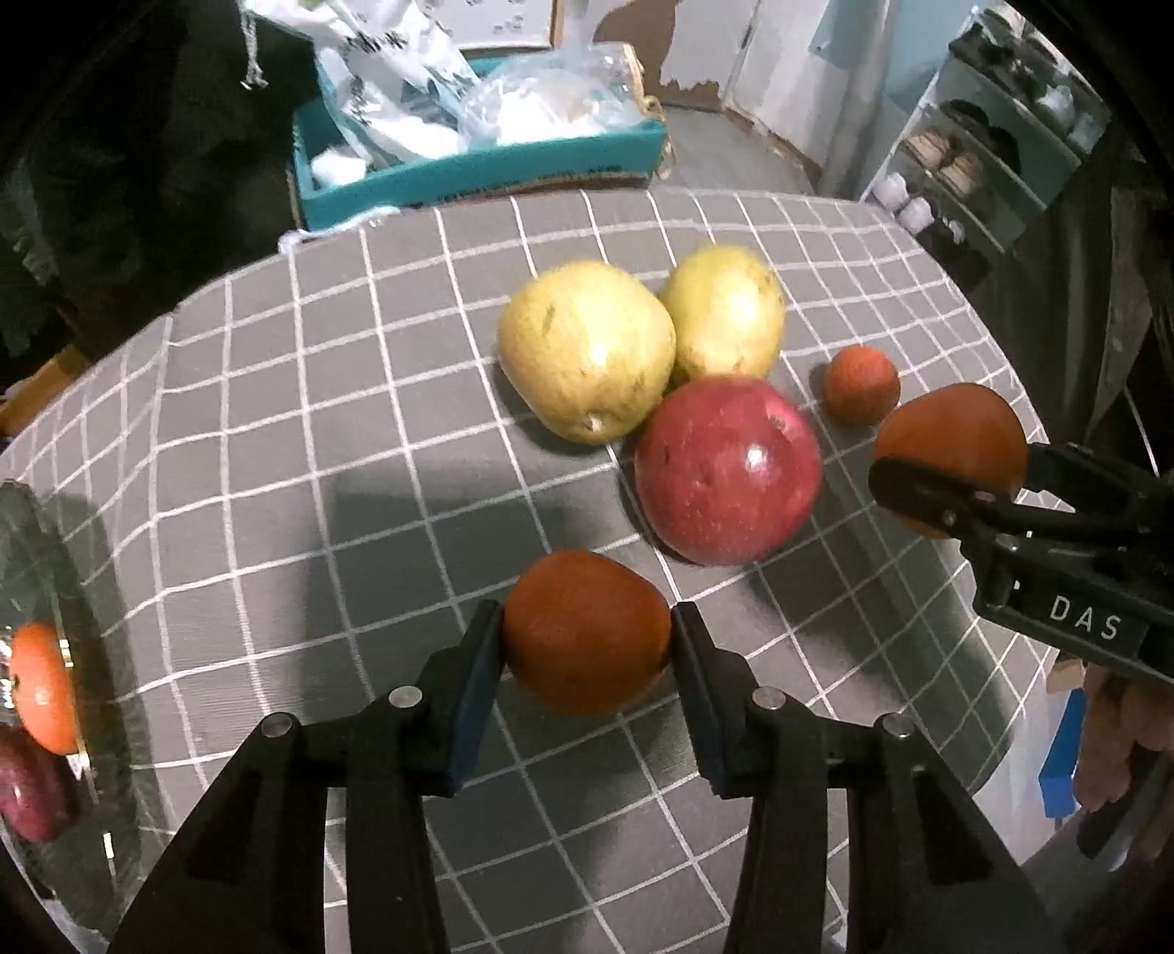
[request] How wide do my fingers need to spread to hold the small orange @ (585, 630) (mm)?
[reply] 41
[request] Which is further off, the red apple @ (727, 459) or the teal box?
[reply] teal box
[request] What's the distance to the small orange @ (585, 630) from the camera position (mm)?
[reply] 99
